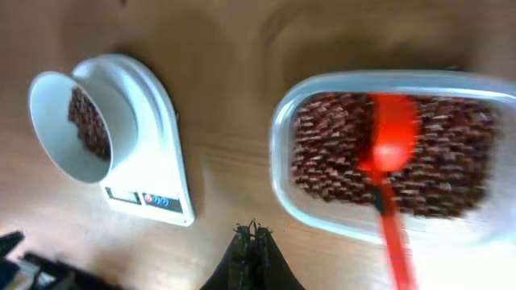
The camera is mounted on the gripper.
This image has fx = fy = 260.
[request] i wonder if the bowl near (55, 121) is wider than 30cm
Answer yes or no.
[reply] no
[request] Which is nearer to the camera, would you say: the scoop near (393, 145) or the scale near (155, 157)? Tell me briefly.
[reply] The scoop is nearer the lens.
[request] depth from camera for the tub near (277, 147)
Use cm. A rough figure will do. Tell me briefly.
[reply] It's 20cm away.
[request] Q: distance between the tub near (277, 147) and the bowl near (55, 121)? Use cm. A rough figure will do. Tell me briefly.
[reply] My estimate is 27cm.
